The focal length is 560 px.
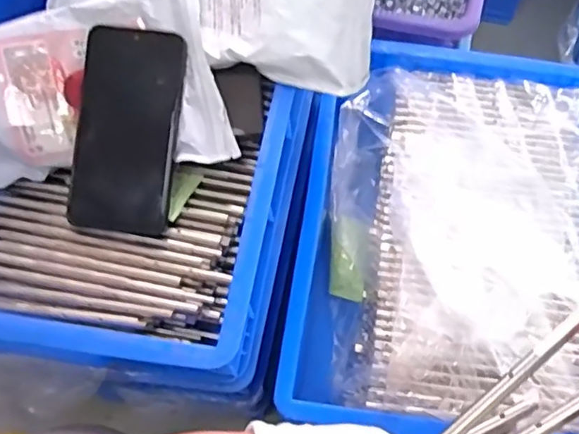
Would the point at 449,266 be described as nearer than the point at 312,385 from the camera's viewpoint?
Yes

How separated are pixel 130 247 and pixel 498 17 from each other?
0.798 m

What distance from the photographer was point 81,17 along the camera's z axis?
1.557 ft

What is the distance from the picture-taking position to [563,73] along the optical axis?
60.0cm

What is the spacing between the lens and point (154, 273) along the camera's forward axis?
443 mm

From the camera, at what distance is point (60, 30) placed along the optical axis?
46.2 cm

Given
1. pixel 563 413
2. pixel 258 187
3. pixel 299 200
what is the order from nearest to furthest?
pixel 563 413 < pixel 258 187 < pixel 299 200

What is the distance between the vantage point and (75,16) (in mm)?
474

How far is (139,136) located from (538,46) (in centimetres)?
88.2

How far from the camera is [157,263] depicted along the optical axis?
44.6 cm

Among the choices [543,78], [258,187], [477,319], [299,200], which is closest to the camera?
[258,187]

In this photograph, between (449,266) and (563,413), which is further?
(449,266)

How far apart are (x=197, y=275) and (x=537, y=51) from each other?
2.926 feet

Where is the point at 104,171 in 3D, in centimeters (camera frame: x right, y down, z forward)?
(-14.4, -3.5, 45.4)

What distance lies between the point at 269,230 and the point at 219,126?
0.110 m

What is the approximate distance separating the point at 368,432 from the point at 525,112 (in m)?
0.413

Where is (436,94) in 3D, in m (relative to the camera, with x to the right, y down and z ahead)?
(0.159, -0.133, 0.598)

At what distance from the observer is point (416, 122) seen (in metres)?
0.593

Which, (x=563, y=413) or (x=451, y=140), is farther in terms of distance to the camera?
(x=451, y=140)

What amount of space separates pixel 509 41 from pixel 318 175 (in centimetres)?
70.4

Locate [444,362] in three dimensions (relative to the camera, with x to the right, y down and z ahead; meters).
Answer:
(0.134, 0.125, 0.471)

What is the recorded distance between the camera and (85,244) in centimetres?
45.5

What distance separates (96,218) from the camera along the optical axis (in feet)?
1.498
